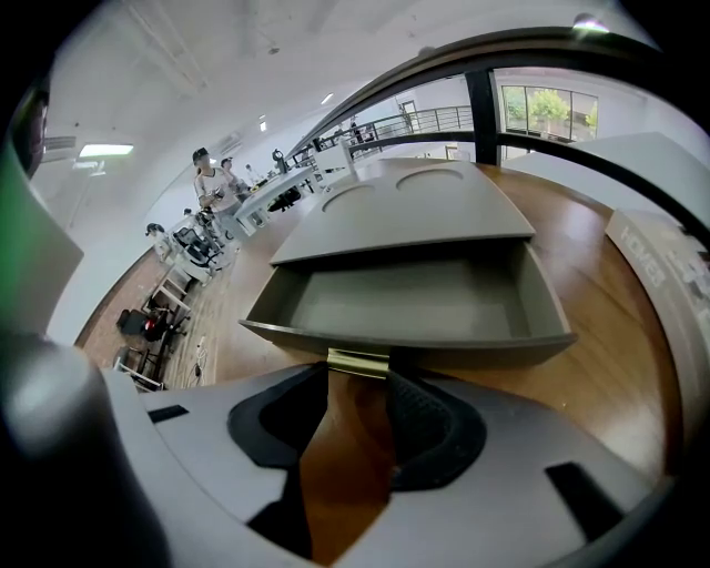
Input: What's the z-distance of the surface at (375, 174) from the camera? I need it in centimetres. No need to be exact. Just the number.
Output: 42
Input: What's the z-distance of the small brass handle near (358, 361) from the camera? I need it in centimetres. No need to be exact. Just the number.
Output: 8
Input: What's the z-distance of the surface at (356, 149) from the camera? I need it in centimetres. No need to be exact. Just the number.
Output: 77
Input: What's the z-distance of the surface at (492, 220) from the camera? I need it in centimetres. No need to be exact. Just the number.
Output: 10
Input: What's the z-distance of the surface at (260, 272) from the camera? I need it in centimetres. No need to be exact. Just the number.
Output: 30
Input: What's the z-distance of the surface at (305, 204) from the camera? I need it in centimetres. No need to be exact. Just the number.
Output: 47
